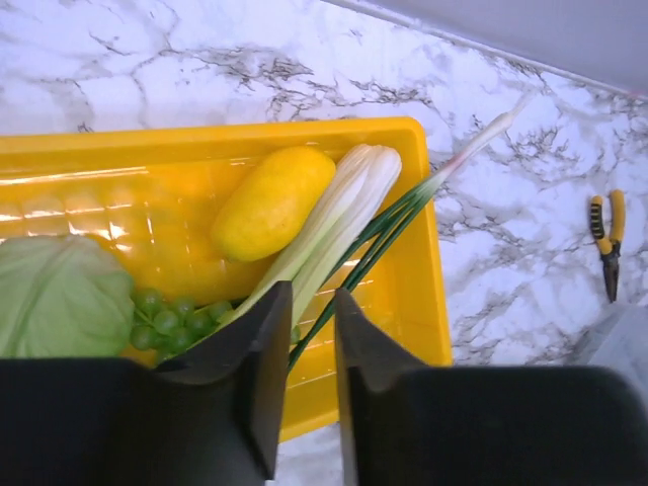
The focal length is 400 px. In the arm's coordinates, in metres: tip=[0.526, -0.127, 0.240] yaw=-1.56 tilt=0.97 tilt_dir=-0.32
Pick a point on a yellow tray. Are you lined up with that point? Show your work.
Yellow tray: at (423, 263)
Where the gripper would land, going straight down: (213, 275)
Offset right in the image ≈ 0.184 m
Offset up in the image ≈ 0.009 m
Image right, in the arm's axes = (cos(yaw), sin(yaw)) = (cos(-1.56), sin(-1.56)) = (0.011, -1.000)
Image up, in the arm's axes = (-sin(yaw), cos(yaw)) = (1.000, 0.011)
Move = offset right × image right + offset up × image up = 0.184 × (0.011, -1.000) + 0.009 × (1.000, 0.011) = (0.011, -0.184) m
Goal = tip + move = (0.526, -0.127) + (0.011, -0.184) = (0.537, -0.311) m
Length of the move = √(0.011² + (-0.184)²) = 0.184 m
Lined up (within 0.02 m)? 0.184 ≥ 0.02, so no
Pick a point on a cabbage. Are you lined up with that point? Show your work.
Cabbage: at (56, 294)
Where the gripper would land, going straight down: (213, 275)
Offset right in the image ≈ -0.102 m
Offset up in the image ≈ -0.006 m
Image right, in the arm's axes = (cos(yaw), sin(yaw)) = (cos(-1.56), sin(-1.56)) = (0.011, -1.000)
Image up, in the arm's axes = (-sin(yaw), cos(yaw)) = (1.000, 0.011)
Move = offset right × image right + offset up × image up = -0.102 × (0.011, -1.000) + (-0.006) × (1.000, 0.011) = (-0.007, 0.102) m
Goal = tip + move = (0.526, -0.127) + (-0.007, 0.102) = (0.519, -0.025) m
Length of the move = √((-0.007)² + 0.102²) = 0.102 m
Lined up (within 0.02 m)? 0.102 ≥ 0.02, so no
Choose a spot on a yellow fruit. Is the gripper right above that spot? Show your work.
Yellow fruit: at (271, 203)
Where the gripper would land, going straight down: (213, 275)
Offset right in the image ≈ 0.035 m
Offset up in the image ≈ 0.058 m
Image right, in the arm's axes = (cos(yaw), sin(yaw)) = (cos(-1.56), sin(-1.56)) = (0.011, -1.000)
Image up, in the arm's axes = (-sin(yaw), cos(yaw)) = (1.000, 0.011)
Move = offset right × image right + offset up × image up = 0.035 × (0.011, -1.000) + 0.058 × (1.000, 0.011) = (0.058, -0.034) m
Goal = tip + move = (0.526, -0.127) + (0.058, -0.034) = (0.584, -0.161) m
Length of the move = √(0.058² + (-0.034)²) = 0.067 m
Lined up (within 0.02 m)? 0.067 ≥ 0.02, so no
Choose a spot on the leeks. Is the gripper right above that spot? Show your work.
Leeks: at (339, 218)
Where the gripper would land, going straight down: (213, 275)
Offset right in the image ≈ 0.095 m
Offset up in the image ≈ 0.048 m
Image right, in the arm's axes = (cos(yaw), sin(yaw)) = (cos(-1.56), sin(-1.56)) = (0.011, -1.000)
Image up, in the arm's axes = (-sin(yaw), cos(yaw)) = (1.000, 0.011)
Move = offset right × image right + offset up × image up = 0.095 × (0.011, -1.000) + 0.048 × (1.000, 0.011) = (0.049, -0.094) m
Goal = tip + move = (0.526, -0.127) + (0.049, -0.094) = (0.575, -0.221) m
Length of the move = √(0.049² + (-0.094)²) = 0.106 m
Lined up (within 0.02 m)? 0.106 ≥ 0.02, so no
